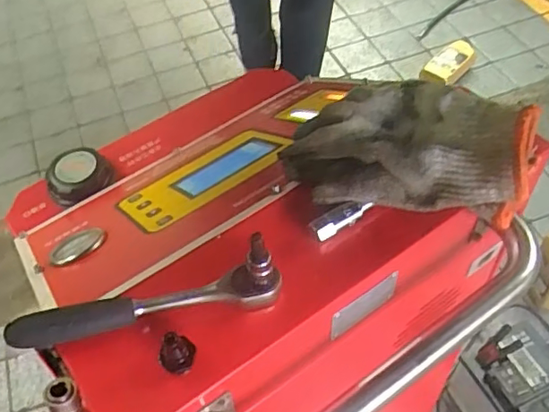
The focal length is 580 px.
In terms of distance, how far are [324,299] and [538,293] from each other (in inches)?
42.19

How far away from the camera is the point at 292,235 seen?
459 mm

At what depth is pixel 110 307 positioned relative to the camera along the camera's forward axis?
15.66 inches

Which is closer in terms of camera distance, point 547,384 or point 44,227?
point 44,227

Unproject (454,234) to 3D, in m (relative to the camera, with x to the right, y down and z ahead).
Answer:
(0.148, 0.023, 0.487)

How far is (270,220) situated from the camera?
465 mm

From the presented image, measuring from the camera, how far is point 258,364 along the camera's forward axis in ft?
1.319

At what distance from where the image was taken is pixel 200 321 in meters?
0.411

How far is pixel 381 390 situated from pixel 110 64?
1.870 metres

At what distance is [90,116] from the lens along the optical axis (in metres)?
1.907

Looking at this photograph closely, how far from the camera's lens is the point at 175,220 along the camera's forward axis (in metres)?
0.513

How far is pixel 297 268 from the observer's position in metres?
0.445

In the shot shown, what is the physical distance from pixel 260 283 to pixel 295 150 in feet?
0.487

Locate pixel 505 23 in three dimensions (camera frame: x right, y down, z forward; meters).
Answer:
(0.775, -0.612, 2.000)

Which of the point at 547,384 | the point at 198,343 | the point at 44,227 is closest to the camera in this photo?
the point at 198,343

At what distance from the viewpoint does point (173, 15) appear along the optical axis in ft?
7.240

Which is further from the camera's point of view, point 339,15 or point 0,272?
point 339,15

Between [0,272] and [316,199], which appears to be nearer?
[316,199]

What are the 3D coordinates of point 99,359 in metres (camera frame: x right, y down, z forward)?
(-0.121, 0.107, 0.400)

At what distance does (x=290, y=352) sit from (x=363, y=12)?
188.2 centimetres

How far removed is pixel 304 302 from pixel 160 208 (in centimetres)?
19.6

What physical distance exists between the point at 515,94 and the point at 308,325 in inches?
64.84

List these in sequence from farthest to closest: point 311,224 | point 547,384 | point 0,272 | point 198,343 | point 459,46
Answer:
1. point 459,46
2. point 0,272
3. point 547,384
4. point 311,224
5. point 198,343
